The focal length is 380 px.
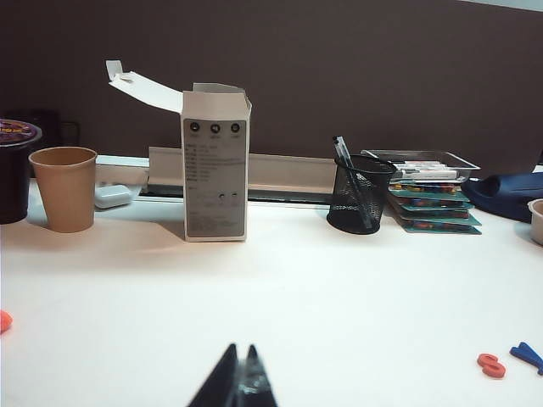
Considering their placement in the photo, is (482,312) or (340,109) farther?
(340,109)

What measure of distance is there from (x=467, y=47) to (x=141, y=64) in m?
0.574

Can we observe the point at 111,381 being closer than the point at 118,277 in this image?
Yes

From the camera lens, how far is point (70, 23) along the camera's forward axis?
61.8 centimetres

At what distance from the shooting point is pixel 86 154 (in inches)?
19.84

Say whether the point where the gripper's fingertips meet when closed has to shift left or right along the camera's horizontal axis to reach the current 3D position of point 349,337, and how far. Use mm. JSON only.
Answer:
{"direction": "right", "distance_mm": 77}

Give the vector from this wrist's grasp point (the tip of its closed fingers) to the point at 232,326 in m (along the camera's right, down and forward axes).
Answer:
(-0.035, 0.078, 0.271)

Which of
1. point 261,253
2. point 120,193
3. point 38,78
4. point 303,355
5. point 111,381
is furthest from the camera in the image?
point 38,78

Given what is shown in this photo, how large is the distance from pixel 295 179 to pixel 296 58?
21.6 centimetres

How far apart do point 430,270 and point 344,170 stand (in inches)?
6.98

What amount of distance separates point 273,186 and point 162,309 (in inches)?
15.05

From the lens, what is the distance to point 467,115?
755mm

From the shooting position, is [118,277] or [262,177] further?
[262,177]

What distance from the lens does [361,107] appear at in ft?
2.374

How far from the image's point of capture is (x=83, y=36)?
0.629 metres

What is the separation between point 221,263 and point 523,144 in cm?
69.4

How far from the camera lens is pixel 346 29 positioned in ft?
2.168

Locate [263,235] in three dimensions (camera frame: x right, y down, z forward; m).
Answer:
(-0.021, 0.043, 0.538)

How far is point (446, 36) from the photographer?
68.4 centimetres

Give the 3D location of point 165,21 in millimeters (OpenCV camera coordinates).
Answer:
(-185, -298, 630)

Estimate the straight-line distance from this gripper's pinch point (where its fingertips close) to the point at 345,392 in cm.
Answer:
25.3

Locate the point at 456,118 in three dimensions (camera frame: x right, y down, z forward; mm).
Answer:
(345, -168, 755)

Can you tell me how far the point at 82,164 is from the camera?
465 mm

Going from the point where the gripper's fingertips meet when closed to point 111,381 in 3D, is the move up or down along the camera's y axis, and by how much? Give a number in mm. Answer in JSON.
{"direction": "down", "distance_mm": 99}

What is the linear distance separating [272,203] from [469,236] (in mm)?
315

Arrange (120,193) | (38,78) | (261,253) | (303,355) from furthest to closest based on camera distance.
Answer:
(38,78) → (120,193) → (261,253) → (303,355)

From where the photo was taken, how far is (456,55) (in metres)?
0.701
